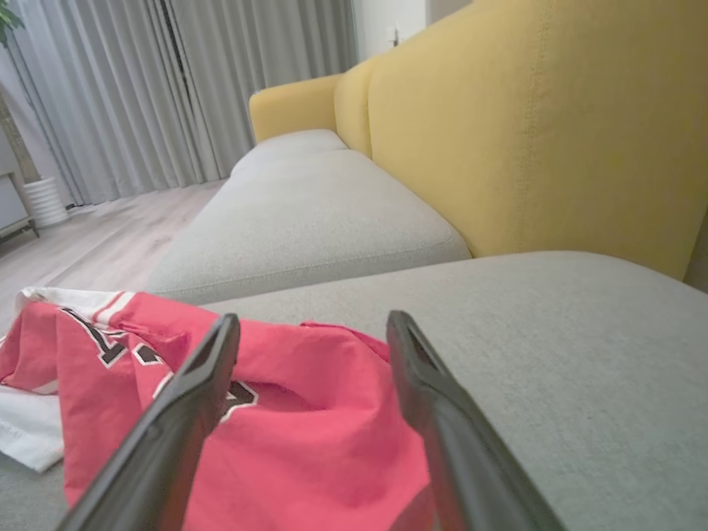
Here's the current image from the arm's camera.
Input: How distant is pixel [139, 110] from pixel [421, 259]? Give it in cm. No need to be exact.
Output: 363 cm.
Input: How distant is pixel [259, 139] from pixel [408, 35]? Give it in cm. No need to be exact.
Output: 128 cm.
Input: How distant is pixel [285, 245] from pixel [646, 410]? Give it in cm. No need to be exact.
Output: 49 cm.
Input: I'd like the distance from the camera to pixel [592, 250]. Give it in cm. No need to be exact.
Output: 56 cm.
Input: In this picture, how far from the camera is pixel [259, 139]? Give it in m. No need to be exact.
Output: 2.70 m.
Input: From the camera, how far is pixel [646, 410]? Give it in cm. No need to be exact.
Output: 22 cm.
